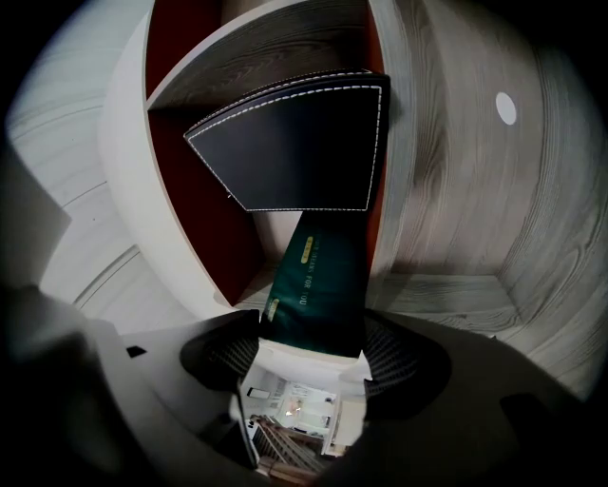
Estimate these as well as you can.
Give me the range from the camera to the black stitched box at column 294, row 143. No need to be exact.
around 6 centimetres
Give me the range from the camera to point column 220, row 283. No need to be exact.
around 20 centimetres
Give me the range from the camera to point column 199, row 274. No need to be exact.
around 53 centimetres
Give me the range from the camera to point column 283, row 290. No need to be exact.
around 9 centimetres
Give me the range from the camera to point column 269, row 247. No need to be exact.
around 30 centimetres
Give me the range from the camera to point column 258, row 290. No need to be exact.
around 25 centimetres
